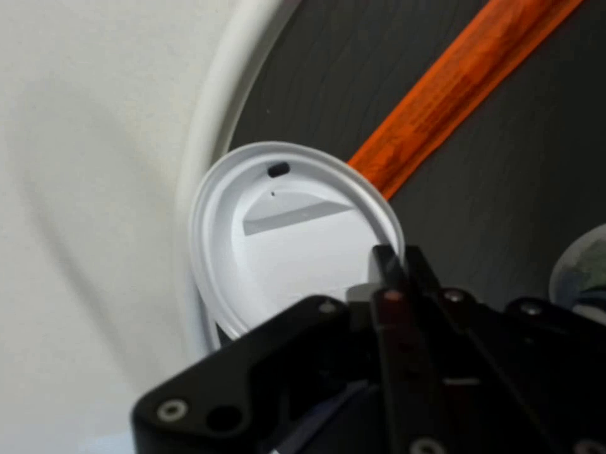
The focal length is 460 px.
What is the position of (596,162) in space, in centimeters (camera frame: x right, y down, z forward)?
(11.9, -2.6, 18.6)

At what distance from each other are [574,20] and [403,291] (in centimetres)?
11.9

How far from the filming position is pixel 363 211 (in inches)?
7.26

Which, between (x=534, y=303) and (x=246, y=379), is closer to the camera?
(x=246, y=379)

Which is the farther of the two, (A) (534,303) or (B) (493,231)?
(B) (493,231)

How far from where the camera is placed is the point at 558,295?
199 millimetres

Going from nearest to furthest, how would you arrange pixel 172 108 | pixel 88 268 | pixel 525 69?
pixel 525 69
pixel 172 108
pixel 88 268

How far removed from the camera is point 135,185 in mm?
215

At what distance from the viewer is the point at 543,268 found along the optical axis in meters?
0.207

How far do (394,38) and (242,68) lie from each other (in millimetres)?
57

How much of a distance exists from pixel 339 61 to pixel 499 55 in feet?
0.192

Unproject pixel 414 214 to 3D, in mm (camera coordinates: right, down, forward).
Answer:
(48, -6, 198)

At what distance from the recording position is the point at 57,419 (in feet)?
0.942

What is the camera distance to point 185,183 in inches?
7.42

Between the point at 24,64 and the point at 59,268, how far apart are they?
0.099 m

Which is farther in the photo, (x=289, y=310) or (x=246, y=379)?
(x=289, y=310)

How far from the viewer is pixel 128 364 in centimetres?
26.5

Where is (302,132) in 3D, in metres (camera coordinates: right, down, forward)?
(0.000, -0.038, 0.187)

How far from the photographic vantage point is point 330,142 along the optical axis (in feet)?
0.618

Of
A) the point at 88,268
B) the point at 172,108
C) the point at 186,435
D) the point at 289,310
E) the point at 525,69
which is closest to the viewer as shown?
the point at 186,435

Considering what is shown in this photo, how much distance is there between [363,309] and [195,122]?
10.0cm

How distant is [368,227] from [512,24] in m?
0.090

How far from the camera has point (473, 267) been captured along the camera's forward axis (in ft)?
0.683
